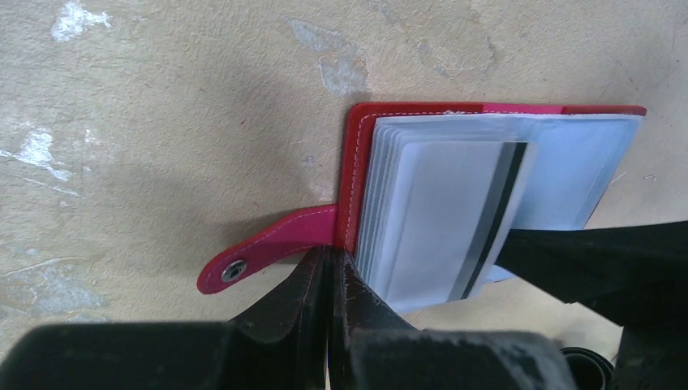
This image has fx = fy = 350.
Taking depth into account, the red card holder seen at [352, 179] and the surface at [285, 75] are 0.045 m apart.
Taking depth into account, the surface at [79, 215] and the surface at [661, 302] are 0.216 m apart.
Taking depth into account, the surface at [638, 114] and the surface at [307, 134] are 0.173 m apart.
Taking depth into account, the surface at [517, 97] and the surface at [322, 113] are 0.087 m apart.
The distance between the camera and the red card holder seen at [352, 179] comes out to 0.134 m.
